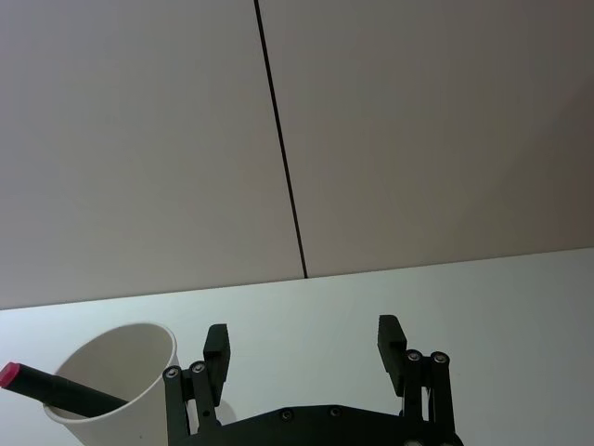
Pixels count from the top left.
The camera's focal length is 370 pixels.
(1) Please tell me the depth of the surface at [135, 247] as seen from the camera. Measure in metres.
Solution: 0.495
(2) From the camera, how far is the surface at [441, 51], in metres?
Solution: 0.356
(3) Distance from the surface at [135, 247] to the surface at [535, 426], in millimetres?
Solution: 475
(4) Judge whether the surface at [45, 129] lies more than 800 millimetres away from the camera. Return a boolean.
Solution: false
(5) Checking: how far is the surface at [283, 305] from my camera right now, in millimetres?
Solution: 462
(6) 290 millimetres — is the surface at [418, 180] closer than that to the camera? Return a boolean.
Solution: false
